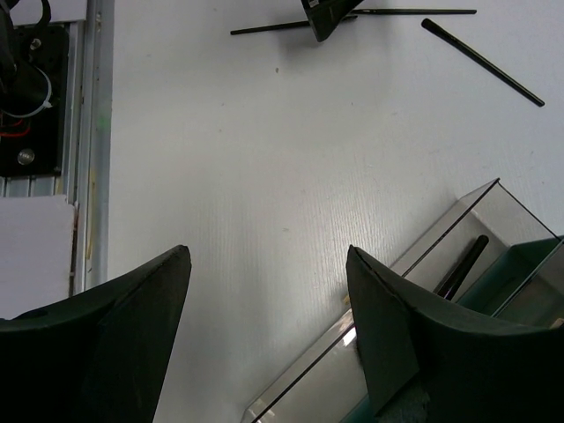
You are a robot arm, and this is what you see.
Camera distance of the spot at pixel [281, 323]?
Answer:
36.8 cm
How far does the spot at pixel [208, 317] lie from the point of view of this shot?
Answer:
37.1 cm
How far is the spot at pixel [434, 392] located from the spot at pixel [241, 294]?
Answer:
32.1 cm
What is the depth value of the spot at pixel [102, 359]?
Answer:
7.6 cm
